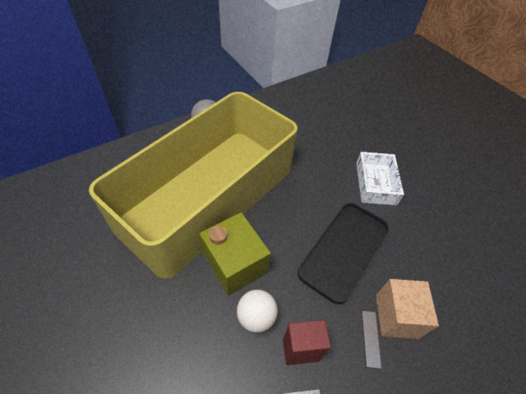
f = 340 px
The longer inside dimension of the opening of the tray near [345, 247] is 0.17 m.
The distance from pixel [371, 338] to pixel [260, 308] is 0.17 m.
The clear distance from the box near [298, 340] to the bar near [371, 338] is 0.06 m.
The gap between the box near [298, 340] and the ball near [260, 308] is 0.02 m.
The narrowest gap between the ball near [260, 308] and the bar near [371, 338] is 0.13 m.
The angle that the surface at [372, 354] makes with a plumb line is 90°.
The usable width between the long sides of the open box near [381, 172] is 0.06 m.
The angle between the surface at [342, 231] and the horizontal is 0°.
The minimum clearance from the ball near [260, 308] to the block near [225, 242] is 0.02 m.
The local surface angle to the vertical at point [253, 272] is 0°.
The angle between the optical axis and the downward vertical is 37°.
